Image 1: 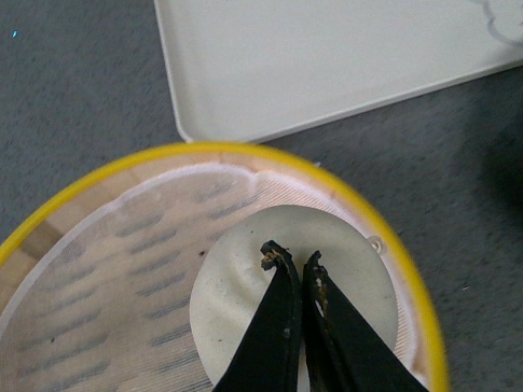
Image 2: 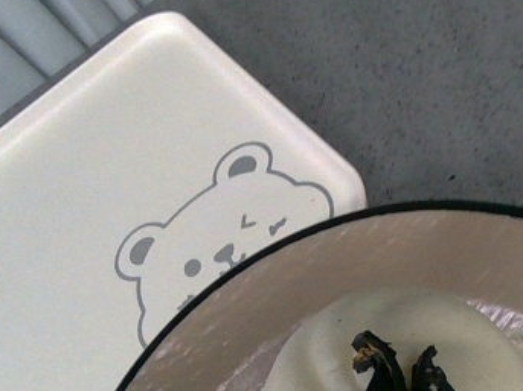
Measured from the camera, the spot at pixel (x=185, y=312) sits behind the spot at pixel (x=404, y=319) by 112 mm.
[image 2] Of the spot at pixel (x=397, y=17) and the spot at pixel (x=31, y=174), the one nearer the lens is the spot at pixel (x=397, y=17).
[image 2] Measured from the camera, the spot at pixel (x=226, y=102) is 377 mm away.
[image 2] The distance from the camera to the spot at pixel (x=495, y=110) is 278 mm.
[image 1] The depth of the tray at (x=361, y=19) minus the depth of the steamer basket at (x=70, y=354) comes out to 143 mm.
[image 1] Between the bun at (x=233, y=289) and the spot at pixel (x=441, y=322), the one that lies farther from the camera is the spot at pixel (x=441, y=322).
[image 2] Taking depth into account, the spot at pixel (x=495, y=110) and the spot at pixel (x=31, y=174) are 300 mm apart.
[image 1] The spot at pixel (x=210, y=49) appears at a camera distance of 367 mm.
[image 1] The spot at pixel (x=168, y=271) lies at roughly 235 mm from the camera.
